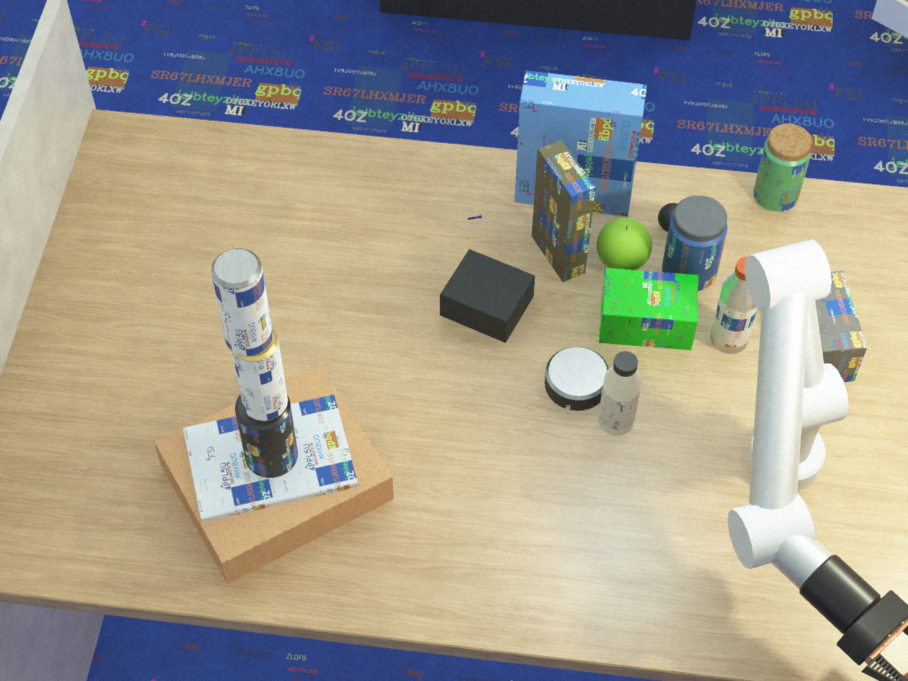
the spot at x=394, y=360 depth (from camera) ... 2.14 m
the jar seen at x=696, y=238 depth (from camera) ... 2.11 m
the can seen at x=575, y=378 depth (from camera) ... 2.08 m
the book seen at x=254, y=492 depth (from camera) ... 1.95 m
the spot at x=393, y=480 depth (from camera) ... 2.04 m
